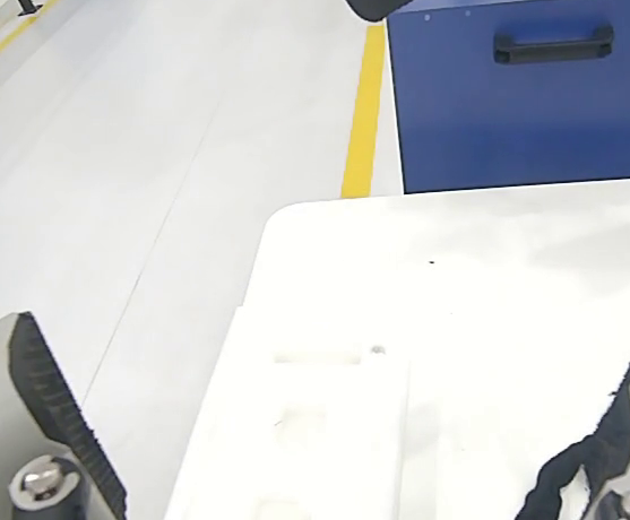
The estimated depth of the spot at pixel (x=100, y=241) from the camera is 1954 millimetres.
Checking the spot at pixel (x=568, y=159) against the spot at pixel (x=329, y=459), the one with less depth is the spot at pixel (x=329, y=459).
Measured from the camera, the closer of the spot at pixel (x=439, y=17) and the spot at pixel (x=270, y=52) is the spot at pixel (x=439, y=17).
